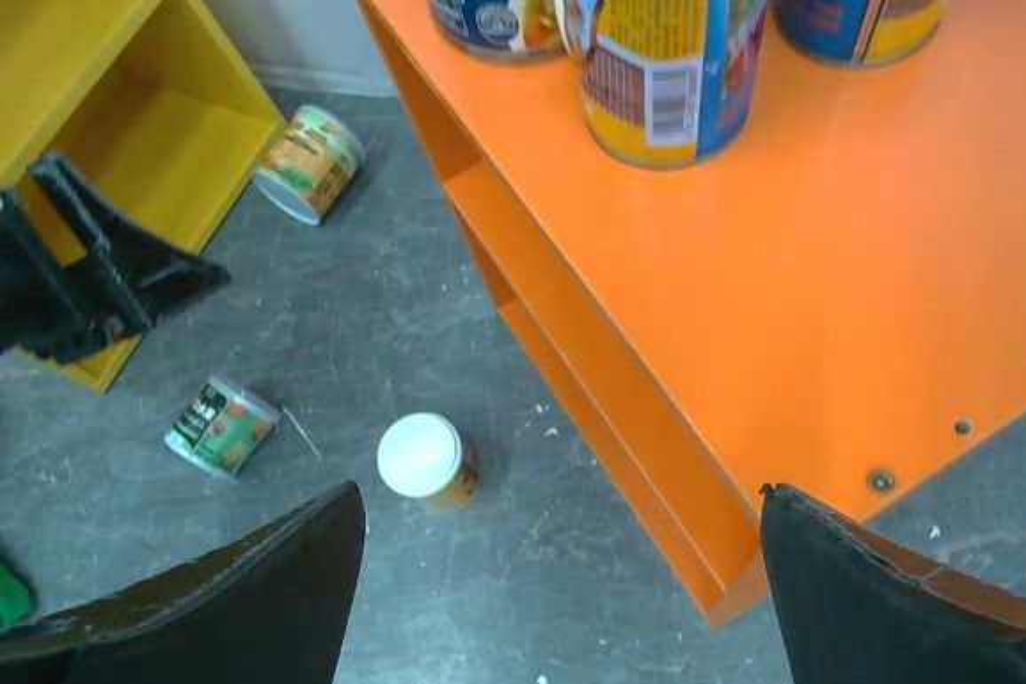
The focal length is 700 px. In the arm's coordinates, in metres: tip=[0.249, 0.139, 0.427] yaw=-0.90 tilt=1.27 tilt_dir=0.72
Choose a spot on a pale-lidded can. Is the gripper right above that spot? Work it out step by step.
Pale-lidded can: at (668, 66)
Spot straight below the gripper: (640, 649)
Error right in the picture ≈ 0.031 m
Error up in the picture ≈ 0.145 m
Picture right, in the arm's axes = (cos(yaw), sin(yaw)) = (cos(-0.90), sin(-0.90)) = (0.622, -0.783)
Picture up, in the arm's axes = (-sin(yaw), cos(yaw)) = (0.783, 0.622)
Move = error right × picture right + error up × picture up = 0.031 × (0.622, -0.783) + 0.145 × (0.783, 0.622) = (0.133, 0.066) m
Target = tip + move = (0.249, 0.139) + (0.133, 0.066) = (0.382, 0.205) m
Length of the move = √(0.133² + 0.066²) = 0.148 m
Lined up (within 0.02 m)? 0.148 ≥ 0.02, so no
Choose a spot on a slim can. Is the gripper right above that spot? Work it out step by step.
Slim can: at (838, 31)
Spot straight below the gripper: (640, 649)
Error right in the picture ≈ 0.096 m
Error up in the picture ≈ 0.190 m
Picture right, in the arm's axes = (cos(yaw), sin(yaw)) = (cos(-0.90), sin(-0.90)) = (0.622, -0.783)
Picture up, in the arm's axes = (-sin(yaw), cos(yaw)) = (0.783, 0.622)
Move = error right × picture right + error up × picture up = 0.096 × (0.622, -0.783) + 0.190 × (0.783, 0.622) = (0.208, 0.043) m
Target = tip + move = (0.249, 0.139) + (0.208, 0.043) = (0.457, 0.182) m
Length of the move = √(0.208² + 0.043²) = 0.212 m
Lined up (within 0.02 m)? 0.212 ≥ 0.02, so no
